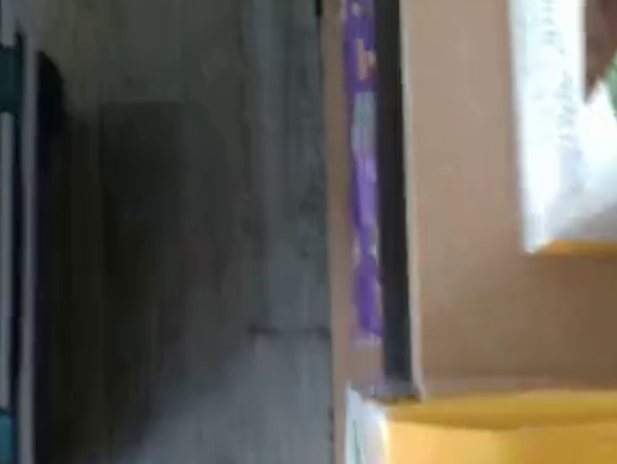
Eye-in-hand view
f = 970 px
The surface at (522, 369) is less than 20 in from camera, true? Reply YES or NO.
YES
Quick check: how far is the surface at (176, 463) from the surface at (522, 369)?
29.8 in
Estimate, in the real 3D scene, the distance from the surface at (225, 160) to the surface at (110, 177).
4.7 in
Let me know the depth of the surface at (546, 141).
9.0 in
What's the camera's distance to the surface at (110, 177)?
40.0 in
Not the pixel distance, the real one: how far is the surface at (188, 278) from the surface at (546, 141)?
31.2 in
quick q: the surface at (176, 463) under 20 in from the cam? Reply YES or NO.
NO
